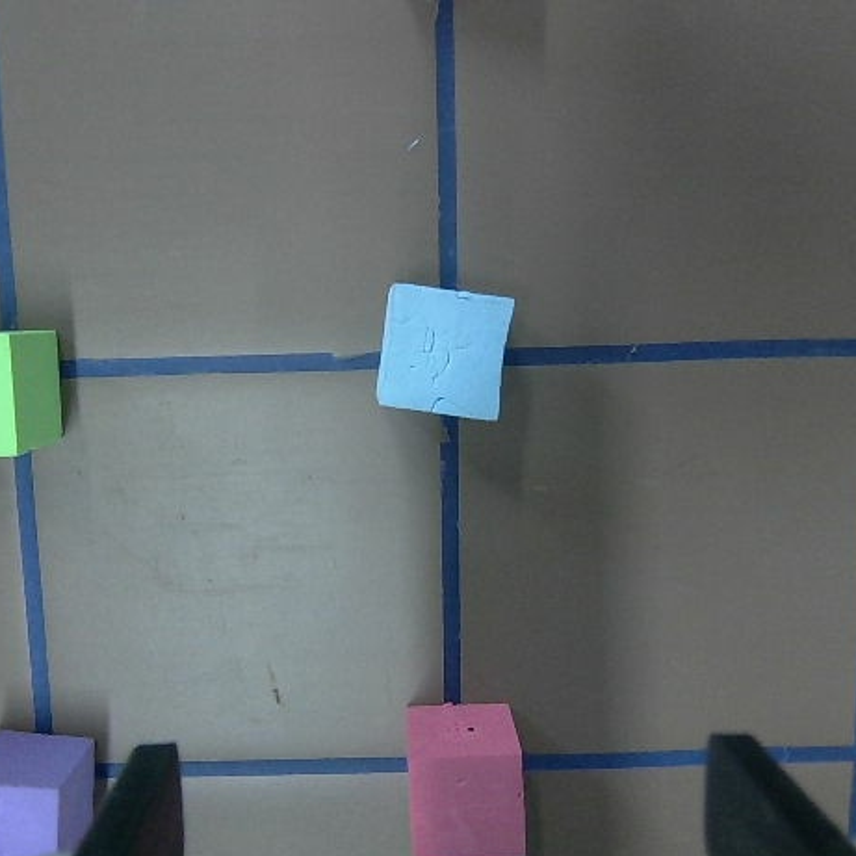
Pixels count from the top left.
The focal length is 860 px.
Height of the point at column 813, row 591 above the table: 0.0 inches
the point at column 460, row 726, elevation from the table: 1.0 inches
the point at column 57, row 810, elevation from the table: 2.2 inches
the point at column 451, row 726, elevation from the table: 1.0 inches
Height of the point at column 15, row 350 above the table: 2.1 inches
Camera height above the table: 18.7 inches
